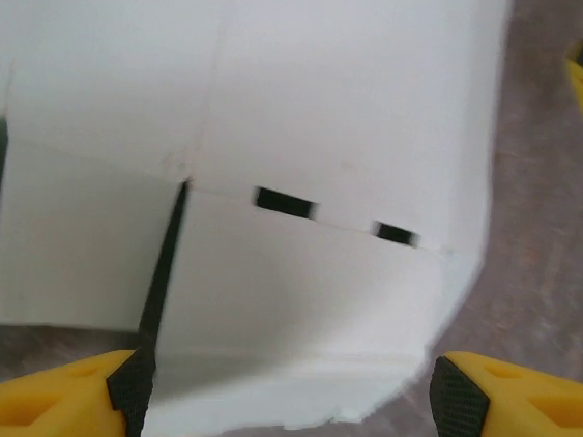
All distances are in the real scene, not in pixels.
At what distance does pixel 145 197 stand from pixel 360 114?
0.303ft

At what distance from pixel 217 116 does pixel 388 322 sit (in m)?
0.11

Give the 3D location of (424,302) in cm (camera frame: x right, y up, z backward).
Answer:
(6.1, -3.9, -18.7)

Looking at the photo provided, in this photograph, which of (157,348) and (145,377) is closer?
(145,377)

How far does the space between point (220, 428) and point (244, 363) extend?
0.02 m

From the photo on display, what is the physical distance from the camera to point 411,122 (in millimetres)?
183

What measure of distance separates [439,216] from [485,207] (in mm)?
36

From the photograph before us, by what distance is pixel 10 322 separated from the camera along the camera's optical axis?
0.11 m

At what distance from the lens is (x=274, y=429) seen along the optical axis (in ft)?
0.49

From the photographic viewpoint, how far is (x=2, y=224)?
10.9 cm

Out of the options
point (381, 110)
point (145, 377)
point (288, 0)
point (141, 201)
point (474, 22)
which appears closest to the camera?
point (145, 377)

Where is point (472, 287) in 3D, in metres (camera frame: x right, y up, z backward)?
(0.091, -0.035, -0.205)

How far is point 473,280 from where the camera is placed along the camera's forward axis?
0.21m

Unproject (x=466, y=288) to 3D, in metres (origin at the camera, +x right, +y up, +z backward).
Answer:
(0.087, -0.035, -0.203)

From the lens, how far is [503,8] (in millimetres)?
218

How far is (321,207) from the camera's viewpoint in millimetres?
160

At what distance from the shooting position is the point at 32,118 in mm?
112

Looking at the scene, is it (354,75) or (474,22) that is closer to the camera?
(354,75)

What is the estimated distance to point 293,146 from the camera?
0.15m

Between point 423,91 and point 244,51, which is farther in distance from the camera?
point 423,91

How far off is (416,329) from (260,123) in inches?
4.54

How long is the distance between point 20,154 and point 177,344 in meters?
0.07

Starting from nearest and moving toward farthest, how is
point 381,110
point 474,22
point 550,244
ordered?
1. point 381,110
2. point 474,22
3. point 550,244
